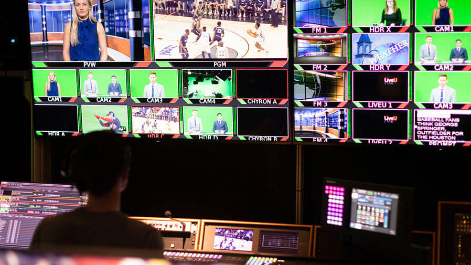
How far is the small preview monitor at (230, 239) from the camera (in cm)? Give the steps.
Edges: (213, 238), (252, 241)
True size ≈ 21.8 cm
Size in the image = √((252 − 213)² + (241 − 238)²) = 39 px
Focal length ≈ 560 px
Depth = focal length × true size ÷ size in the image = 560 × 21.8 ÷ 39 = 313.0 cm
